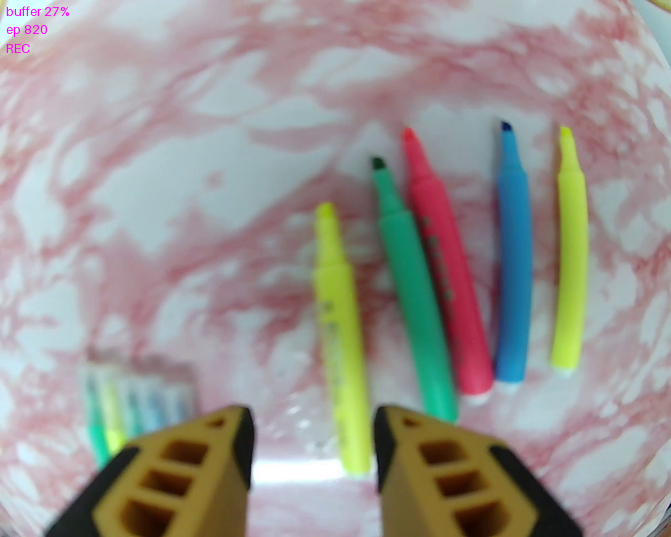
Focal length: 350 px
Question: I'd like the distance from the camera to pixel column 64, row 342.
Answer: 16.5 cm.

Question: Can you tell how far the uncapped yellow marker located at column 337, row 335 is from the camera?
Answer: 13.3 cm.

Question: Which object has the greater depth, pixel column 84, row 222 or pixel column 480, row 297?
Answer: Pixel column 84, row 222.

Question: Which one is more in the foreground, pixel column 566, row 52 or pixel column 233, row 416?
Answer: Pixel column 233, row 416.

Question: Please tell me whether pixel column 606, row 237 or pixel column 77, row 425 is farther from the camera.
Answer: Pixel column 77, row 425.

